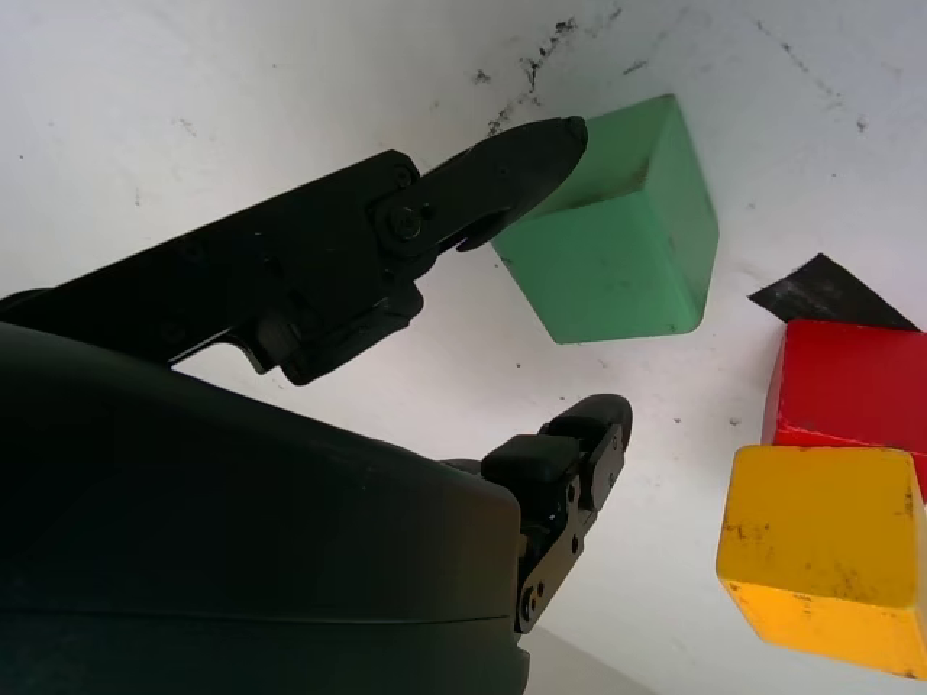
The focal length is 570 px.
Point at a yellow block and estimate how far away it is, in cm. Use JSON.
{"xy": [821, 550], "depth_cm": 15.3}
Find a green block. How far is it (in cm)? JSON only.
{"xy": [610, 259], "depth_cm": 15.0}
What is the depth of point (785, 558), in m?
0.16
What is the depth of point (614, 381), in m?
0.27
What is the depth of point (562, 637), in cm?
72.4
